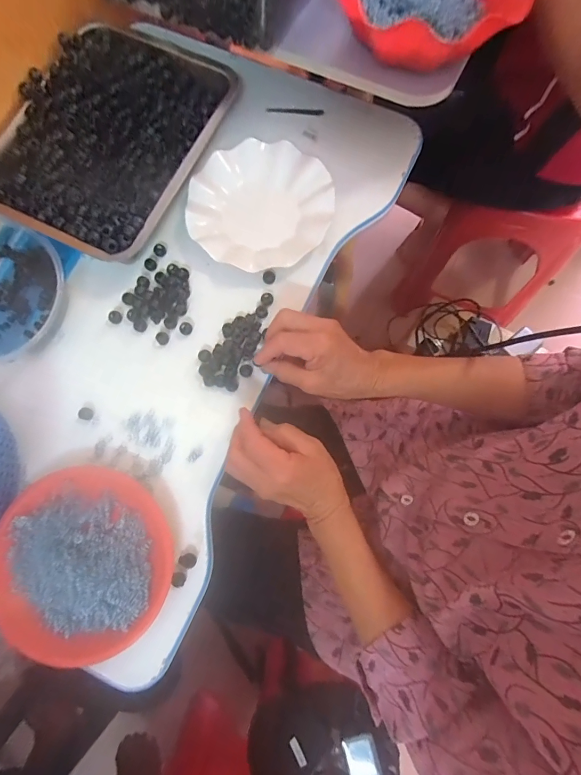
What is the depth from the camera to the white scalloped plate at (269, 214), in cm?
48.0
